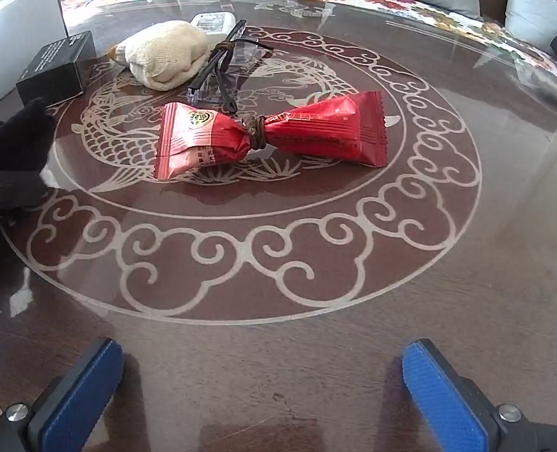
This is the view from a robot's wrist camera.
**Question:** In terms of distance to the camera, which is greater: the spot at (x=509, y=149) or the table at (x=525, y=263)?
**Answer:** The spot at (x=509, y=149)

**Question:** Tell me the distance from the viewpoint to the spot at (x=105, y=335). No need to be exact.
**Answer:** 113 mm

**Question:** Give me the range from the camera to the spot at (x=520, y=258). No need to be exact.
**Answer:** 146 mm

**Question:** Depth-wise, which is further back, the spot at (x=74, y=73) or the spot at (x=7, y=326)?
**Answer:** The spot at (x=74, y=73)

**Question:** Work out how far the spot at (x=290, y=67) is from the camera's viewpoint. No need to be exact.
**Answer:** 258 mm

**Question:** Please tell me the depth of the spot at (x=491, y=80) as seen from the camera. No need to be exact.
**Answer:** 298 mm

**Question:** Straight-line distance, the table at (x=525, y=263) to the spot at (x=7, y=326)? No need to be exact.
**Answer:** 262 mm

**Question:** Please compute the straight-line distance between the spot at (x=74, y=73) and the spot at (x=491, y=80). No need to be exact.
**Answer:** 423 mm

